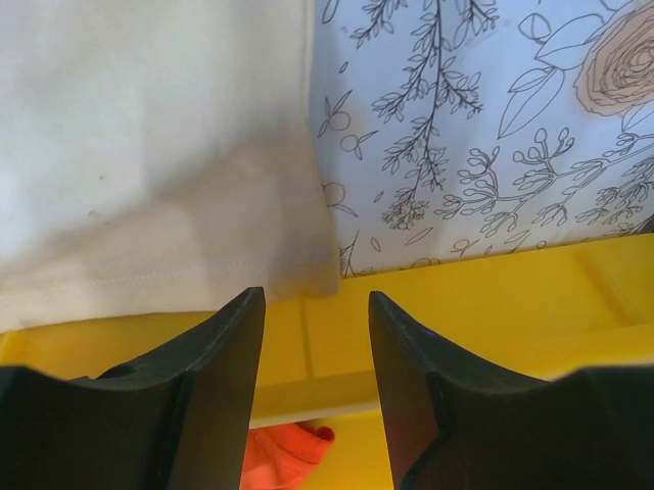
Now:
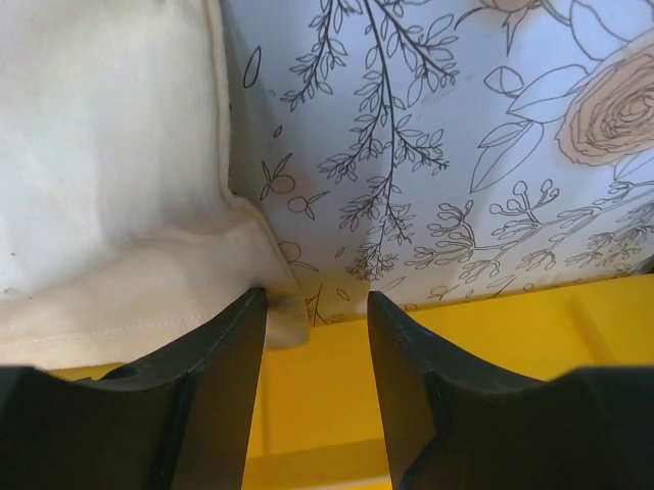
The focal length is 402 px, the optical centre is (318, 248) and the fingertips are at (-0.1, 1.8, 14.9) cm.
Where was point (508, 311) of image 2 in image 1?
[522, 270]
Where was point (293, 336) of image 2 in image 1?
[324, 287]
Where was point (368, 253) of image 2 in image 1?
[403, 199]
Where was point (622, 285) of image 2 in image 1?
[627, 243]
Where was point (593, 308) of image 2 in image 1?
[602, 268]
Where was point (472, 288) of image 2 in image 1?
[491, 243]
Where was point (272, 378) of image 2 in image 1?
[310, 318]
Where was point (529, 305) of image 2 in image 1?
[541, 264]
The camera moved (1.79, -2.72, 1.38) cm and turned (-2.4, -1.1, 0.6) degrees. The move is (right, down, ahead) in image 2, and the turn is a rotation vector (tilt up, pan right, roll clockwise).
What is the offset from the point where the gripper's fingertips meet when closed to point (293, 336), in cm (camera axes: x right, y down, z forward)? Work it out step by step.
Same point in image 1: (324, 287)
Lens distortion: small
Corrected for the turn = (324, 287) rotated by (2.4, 1.1, -0.6) degrees = (332, 270)
Disparity in y = 270 − 336 = -66 px
Pixels from centre = 270 − 248 = 22 px
Depth = (focal length × move down − pixels from centre × move ahead) ÷ disparity = (402 × (-2.72) − 22 × 1.38) ÷ (-66) = (-1093.44 − 30.36) ÷ (-66) = -1123.8 ÷ (-66) = 17.0 cm
Right of the camera = (x − centre x) × depth ÷ focal length = (293 − 318) × 17.0 ÷ 402 = -1.1 cm
Down from the camera = (y − centre y) × depth ÷ focal length = (336 − 248) × 17.0 ÷ 402 = 3.7 cm
From the fingertips = (right, down, depth) − fingertips = (-1.1, 3.7, 17.0) − (-0.1, 1.8, 14.9) = (-1.0, 1.9, 2.1) cm
Between the fingers? no
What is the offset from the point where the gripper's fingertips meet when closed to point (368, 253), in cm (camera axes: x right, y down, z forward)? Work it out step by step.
Same point in image 1: (403, 199)
Lens distortion: small
Corrected for the turn = (403, 199) rotated by (2.4, 1.1, -0.6) degrees = (411, 181)
Disparity in y = 181 − 253 = -72 px
Pixels from centre = 181 − 248 = -67 px
Depth = (focal length × move down − pixels from centre × move ahead) ÷ disparity = (402 × (-2.72) − (-67) × 1.38) ÷ (-72) = (-1093.44 − (-92.46)) ÷ (-72) = -1000.98 ÷ (-72) = 13.9 cm
Right of the camera = (x − centre x) × depth ÷ focal length = (368 − 318) × 13.9 ÷ 402 = 1.7 cm
Down from the camera = (y − centre y) × depth ÷ focal length = (253 − 248) × 13.9 ÷ 402 = 0.2 cm
From the fingertips = (right, down, depth) − fingertips = (1.7, 0.2, 13.9) − (-0.1, 1.8, 14.9) = (1.8, -1.6, -1.0) cm
Between the fingers? no
